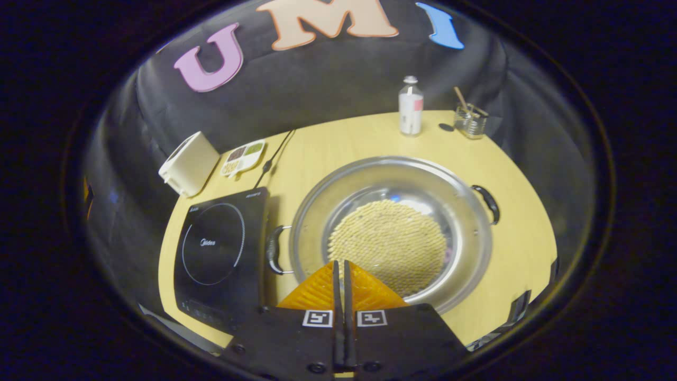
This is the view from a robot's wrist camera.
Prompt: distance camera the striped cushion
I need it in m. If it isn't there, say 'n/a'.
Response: n/a

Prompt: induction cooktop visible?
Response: Yep.

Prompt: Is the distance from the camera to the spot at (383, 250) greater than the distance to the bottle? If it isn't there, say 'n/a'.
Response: Nope.

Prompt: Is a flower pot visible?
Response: Nope.

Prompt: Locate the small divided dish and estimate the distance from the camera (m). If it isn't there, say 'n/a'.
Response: (241, 156), 0.479 m

